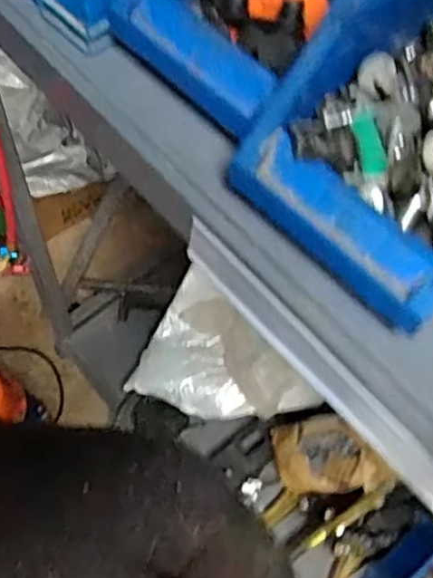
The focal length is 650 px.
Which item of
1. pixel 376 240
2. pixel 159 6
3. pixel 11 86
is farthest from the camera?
pixel 11 86

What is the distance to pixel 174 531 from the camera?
0.652 feet

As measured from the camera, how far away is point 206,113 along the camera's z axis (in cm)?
45.0

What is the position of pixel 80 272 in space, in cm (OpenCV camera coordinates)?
(-26.4, -3.2, 124.6)

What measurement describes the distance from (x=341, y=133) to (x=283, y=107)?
0.040m

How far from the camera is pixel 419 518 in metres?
1.161

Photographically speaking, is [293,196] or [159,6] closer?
[293,196]

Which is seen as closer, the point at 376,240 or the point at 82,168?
the point at 376,240

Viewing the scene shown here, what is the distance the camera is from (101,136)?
1299 millimetres

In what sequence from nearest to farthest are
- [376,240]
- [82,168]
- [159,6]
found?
[376,240] → [159,6] → [82,168]

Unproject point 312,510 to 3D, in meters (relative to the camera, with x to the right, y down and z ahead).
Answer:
(0.170, 0.399, 1.187)

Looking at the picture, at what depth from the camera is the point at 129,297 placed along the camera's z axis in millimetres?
1258

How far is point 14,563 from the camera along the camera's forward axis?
178mm

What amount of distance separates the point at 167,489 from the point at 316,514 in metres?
1.049

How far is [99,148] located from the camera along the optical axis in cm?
131.0

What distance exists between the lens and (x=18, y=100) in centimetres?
119.8

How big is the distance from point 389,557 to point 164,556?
3.507 feet

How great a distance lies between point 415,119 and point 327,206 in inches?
3.01

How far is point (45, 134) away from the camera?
4.142 feet

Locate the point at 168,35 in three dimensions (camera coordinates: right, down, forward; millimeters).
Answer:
(-33, -168, 435)

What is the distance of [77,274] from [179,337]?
0.229 metres

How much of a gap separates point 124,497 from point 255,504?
1059 mm
